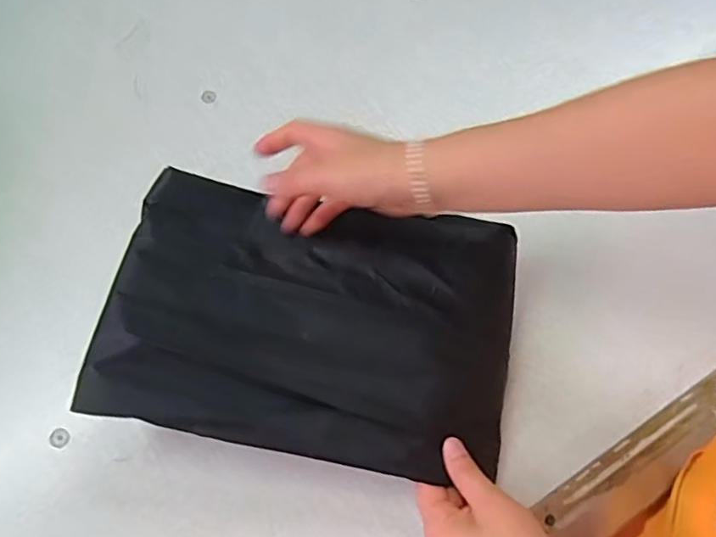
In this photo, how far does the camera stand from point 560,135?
0.314 m

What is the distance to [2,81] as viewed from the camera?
0.543 meters

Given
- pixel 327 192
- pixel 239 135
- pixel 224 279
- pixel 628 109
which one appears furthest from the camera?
pixel 239 135

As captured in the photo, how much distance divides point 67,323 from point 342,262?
237mm

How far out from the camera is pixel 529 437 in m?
0.438

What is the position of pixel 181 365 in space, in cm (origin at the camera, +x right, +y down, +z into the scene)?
(-11.6, 6.3, 37.3)

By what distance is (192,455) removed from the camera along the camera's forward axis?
42.5cm

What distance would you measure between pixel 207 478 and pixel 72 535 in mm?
104

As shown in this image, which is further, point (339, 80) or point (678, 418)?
point (339, 80)

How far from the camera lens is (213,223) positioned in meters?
0.436

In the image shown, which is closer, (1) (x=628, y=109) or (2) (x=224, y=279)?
(1) (x=628, y=109)

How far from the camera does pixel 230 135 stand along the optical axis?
1.746ft

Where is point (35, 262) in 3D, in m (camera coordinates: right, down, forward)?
(-0.275, -0.005, 0.489)

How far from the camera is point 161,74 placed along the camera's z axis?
552 millimetres

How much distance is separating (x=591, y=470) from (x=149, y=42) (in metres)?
0.554

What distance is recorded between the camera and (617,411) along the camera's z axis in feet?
1.466

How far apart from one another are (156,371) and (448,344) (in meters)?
0.201

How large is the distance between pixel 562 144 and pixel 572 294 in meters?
0.198

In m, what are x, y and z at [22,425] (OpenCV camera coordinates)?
(-0.258, 0.121, 0.438)

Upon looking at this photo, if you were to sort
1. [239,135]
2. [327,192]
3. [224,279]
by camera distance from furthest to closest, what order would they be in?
[239,135]
[224,279]
[327,192]

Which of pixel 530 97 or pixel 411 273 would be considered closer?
pixel 411 273

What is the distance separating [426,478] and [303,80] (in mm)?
389

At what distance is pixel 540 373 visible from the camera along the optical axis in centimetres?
45.6
